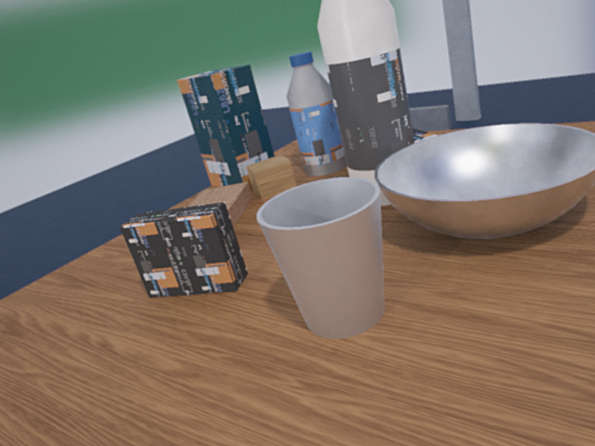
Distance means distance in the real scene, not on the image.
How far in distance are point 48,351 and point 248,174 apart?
0.329 m

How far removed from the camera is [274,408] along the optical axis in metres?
0.266

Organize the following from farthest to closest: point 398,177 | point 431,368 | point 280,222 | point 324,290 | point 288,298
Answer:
point 398,177, point 288,298, point 280,222, point 324,290, point 431,368

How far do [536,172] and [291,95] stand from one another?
0.315 meters

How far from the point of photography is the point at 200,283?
1.320 ft

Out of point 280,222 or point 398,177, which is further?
point 398,177

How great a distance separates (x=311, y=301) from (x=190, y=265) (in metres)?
0.141

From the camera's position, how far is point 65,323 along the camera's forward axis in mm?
422

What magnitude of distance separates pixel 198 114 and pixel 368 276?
440 millimetres

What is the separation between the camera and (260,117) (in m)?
0.637

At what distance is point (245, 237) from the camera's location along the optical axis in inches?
19.61

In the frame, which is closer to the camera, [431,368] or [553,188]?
[431,368]

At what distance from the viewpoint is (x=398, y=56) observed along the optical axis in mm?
441

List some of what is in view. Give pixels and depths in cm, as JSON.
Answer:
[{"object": "cup", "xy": [330, 252], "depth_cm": 27.0}, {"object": "bowl", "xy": [493, 174], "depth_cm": 45.0}, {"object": "box", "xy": [185, 251], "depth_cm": 39.1}]

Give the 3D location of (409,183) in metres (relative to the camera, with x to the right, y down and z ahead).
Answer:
(0.109, -0.038, 0.447)

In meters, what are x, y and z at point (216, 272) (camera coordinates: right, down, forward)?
(-0.066, 0.040, 0.392)

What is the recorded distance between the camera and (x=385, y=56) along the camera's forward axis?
429 millimetres

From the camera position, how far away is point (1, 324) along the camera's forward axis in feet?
1.482
